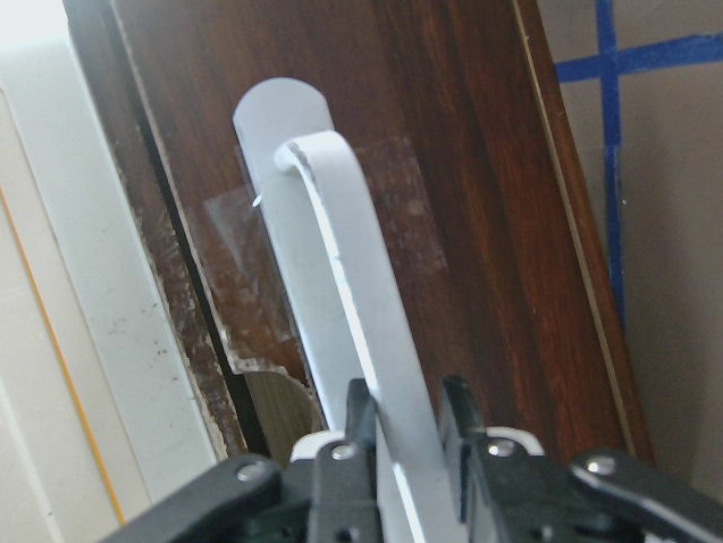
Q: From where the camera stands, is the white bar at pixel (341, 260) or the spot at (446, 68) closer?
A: the white bar at pixel (341, 260)
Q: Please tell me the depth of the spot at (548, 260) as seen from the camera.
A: 25.5 centimetres
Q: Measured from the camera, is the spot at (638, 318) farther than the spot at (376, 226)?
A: yes
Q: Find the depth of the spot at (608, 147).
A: 24.2 centimetres
